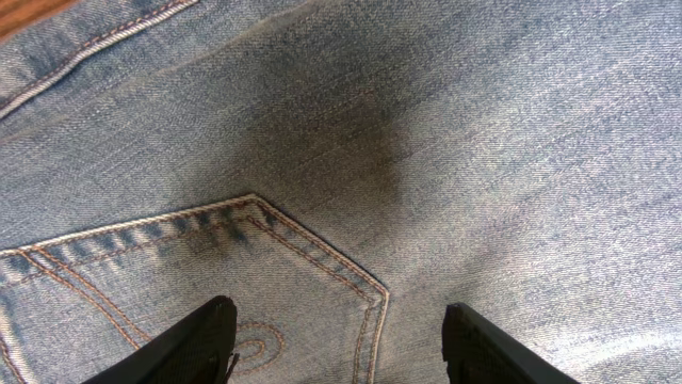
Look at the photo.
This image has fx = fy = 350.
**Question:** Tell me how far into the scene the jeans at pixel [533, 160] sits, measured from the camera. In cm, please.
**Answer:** It's about 12.0 centimetres away.

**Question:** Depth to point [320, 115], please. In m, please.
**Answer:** Depth: 0.121 metres.

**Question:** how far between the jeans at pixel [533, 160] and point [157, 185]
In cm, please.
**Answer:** 13.8 centimetres or so.

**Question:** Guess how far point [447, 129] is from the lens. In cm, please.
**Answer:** I'd say 11.9 centimetres.

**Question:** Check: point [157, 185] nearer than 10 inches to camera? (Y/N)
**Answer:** Y.

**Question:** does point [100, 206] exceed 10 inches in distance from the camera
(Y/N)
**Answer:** N.

